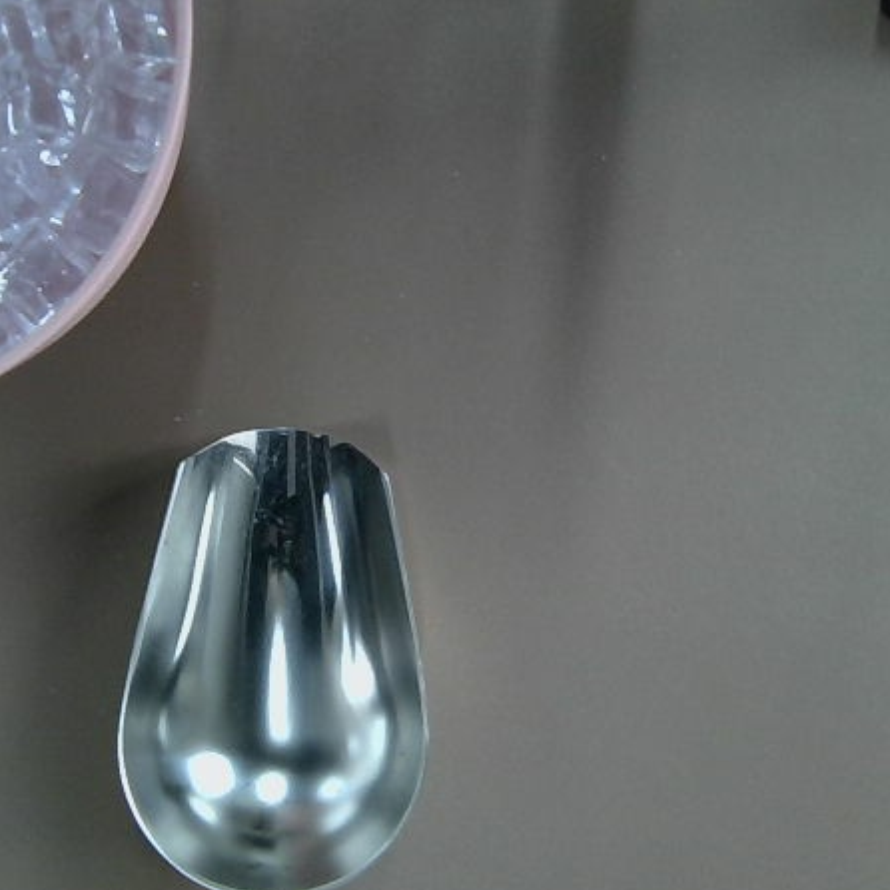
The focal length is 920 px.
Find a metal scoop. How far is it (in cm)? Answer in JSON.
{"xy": [272, 723], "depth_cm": 30.7}
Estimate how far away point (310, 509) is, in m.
0.31
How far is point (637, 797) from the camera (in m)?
0.33
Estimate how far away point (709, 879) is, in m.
0.33
